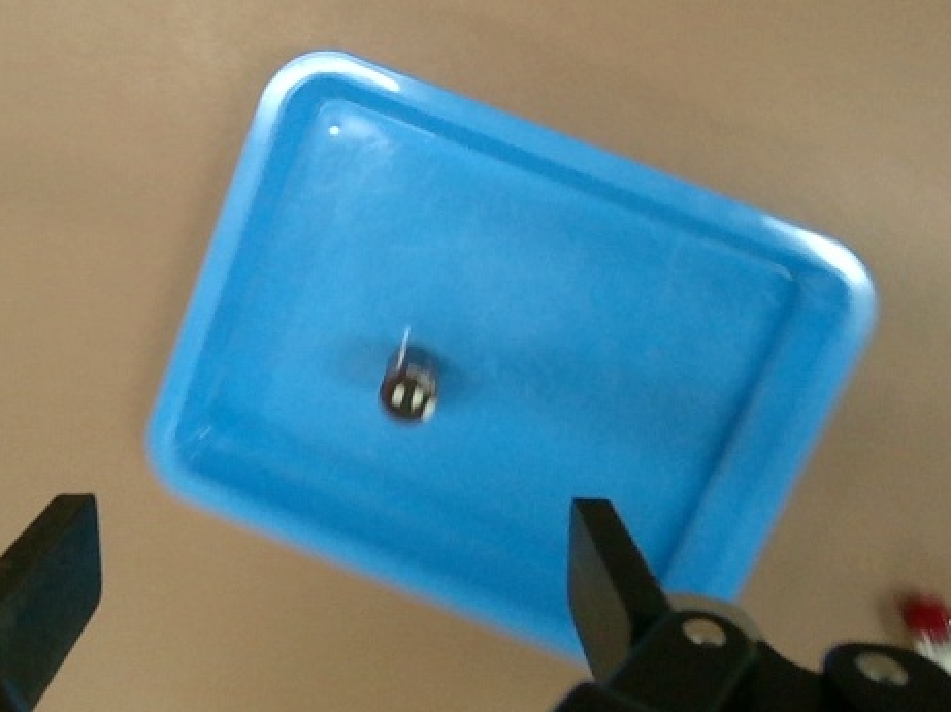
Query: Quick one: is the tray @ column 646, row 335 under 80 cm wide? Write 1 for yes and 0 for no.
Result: 1
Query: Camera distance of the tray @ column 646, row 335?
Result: Seen from the camera, the tray @ column 646, row 335 lies at a depth of 44.5 cm.
